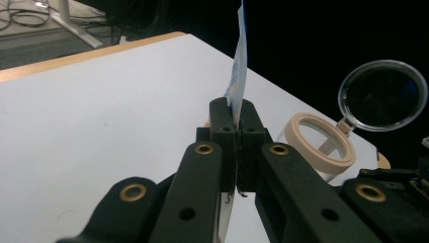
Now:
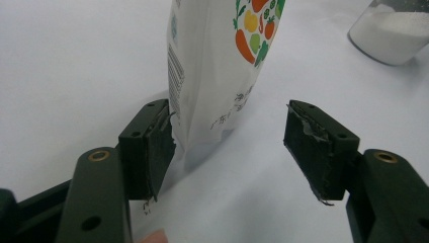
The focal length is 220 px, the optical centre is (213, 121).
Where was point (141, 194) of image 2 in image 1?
on the gripper
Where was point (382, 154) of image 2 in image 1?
on the gripper
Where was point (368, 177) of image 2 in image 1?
on the gripper
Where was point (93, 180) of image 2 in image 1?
on the gripper
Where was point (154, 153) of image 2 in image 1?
on the gripper
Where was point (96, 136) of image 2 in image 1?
out of view
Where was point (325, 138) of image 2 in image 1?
on the gripper
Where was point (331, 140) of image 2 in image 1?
on the gripper
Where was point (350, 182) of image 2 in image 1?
on the gripper
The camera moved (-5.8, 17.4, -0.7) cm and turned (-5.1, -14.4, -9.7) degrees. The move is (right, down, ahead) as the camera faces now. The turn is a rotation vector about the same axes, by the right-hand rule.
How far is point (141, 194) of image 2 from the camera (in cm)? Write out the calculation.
Match in image 1: it moves with the camera, so can't triangulate
Estimated depth: about 7.5 cm
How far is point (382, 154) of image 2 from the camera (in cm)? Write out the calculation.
Match in image 1: it moves with the camera, so can't triangulate
Estimated depth: about 6.9 cm
